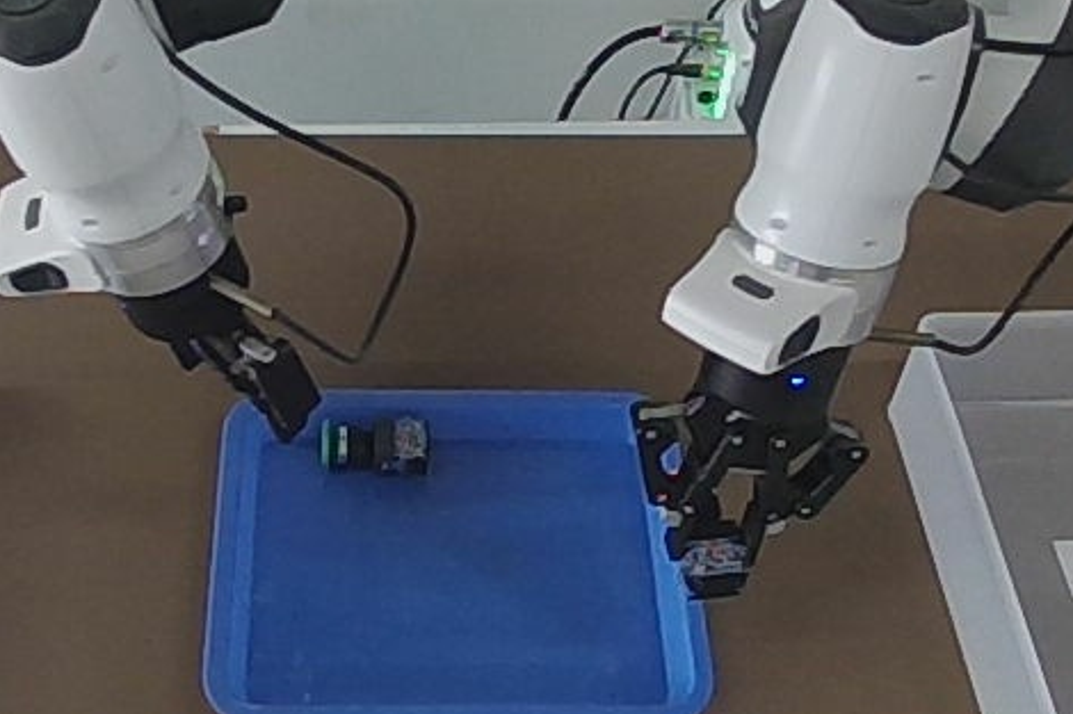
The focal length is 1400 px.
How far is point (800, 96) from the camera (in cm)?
66.7
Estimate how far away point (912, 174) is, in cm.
66.9
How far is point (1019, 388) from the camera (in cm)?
107.7
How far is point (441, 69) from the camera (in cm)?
202.9
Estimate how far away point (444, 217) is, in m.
1.188
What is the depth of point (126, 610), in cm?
96.6
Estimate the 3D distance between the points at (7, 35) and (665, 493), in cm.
43.8
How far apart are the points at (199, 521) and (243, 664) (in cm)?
12.3
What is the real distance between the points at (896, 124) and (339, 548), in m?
0.497
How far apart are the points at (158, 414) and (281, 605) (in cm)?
19.1
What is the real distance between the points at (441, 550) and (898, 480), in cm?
34.5
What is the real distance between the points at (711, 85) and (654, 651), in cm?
71.5
